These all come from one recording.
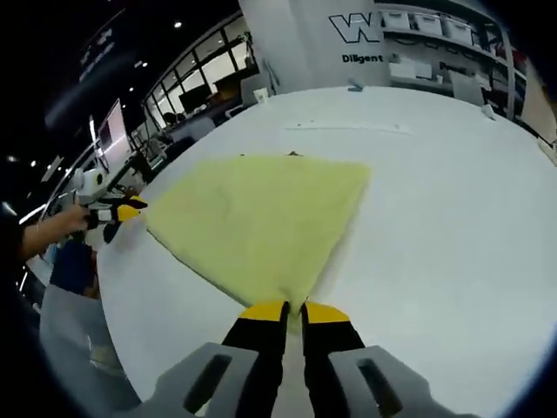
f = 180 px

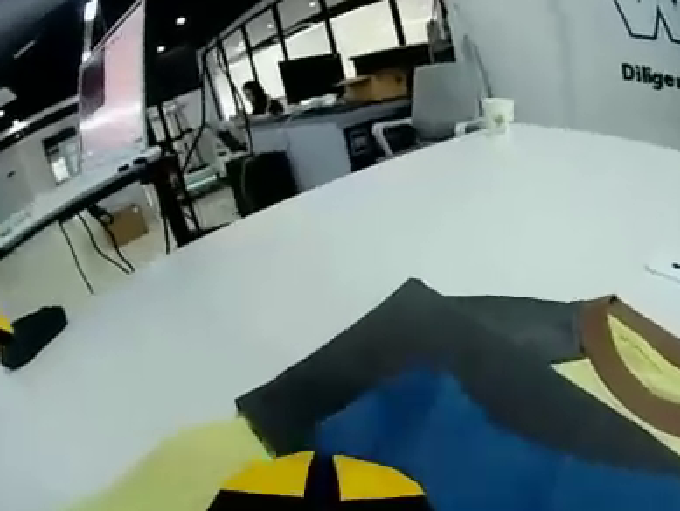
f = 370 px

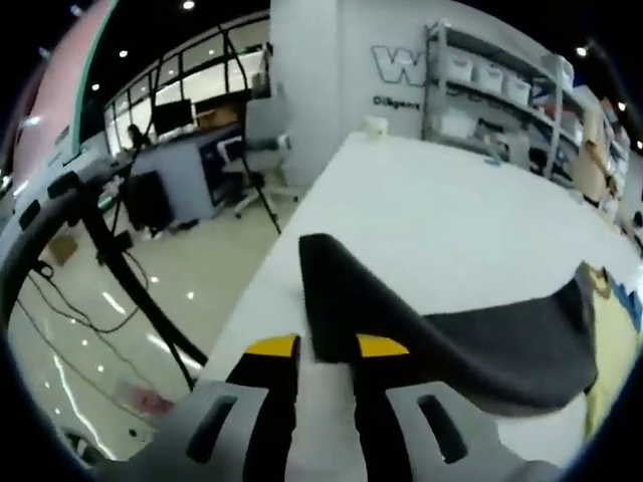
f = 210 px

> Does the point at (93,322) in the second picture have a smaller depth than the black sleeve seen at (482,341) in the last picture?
No
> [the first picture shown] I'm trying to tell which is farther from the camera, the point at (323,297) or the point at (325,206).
The point at (325,206)
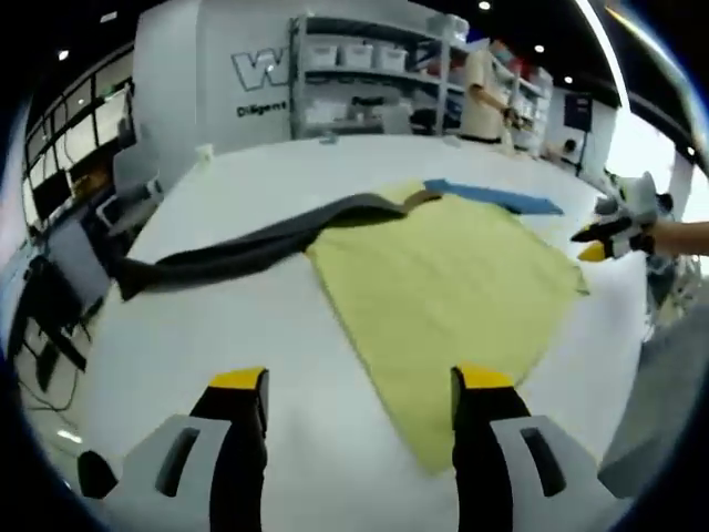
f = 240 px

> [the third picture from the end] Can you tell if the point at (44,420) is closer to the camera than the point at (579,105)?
Yes
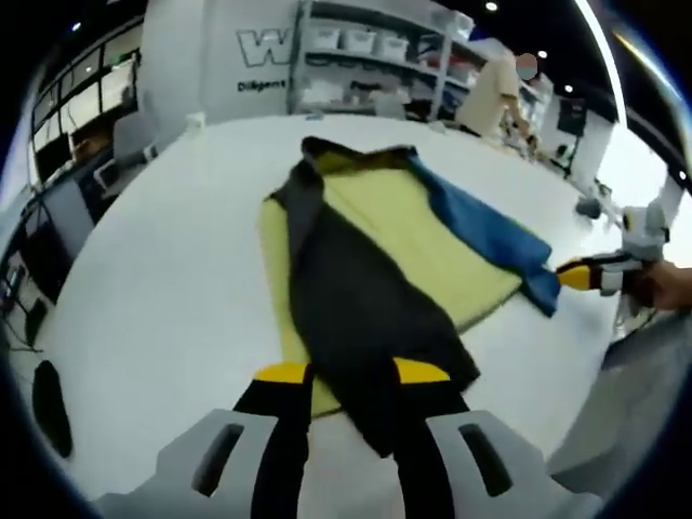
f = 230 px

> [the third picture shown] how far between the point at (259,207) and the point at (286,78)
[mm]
1371 millimeters
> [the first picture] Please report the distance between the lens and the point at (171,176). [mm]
462 millimeters
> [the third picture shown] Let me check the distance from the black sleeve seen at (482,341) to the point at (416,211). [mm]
192 millimeters
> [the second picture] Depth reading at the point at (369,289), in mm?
279 millimeters
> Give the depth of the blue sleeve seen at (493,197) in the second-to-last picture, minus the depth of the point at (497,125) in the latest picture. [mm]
-671 millimeters
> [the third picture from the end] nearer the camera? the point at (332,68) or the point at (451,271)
The point at (451,271)
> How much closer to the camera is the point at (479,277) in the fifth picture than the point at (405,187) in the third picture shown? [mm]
120 millimeters
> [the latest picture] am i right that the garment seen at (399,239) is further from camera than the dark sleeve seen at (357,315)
Yes
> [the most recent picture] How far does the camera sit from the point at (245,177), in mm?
327 millimeters
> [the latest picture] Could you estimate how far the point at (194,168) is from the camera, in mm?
360 millimeters
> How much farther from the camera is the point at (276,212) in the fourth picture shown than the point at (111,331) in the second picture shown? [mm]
55 millimeters
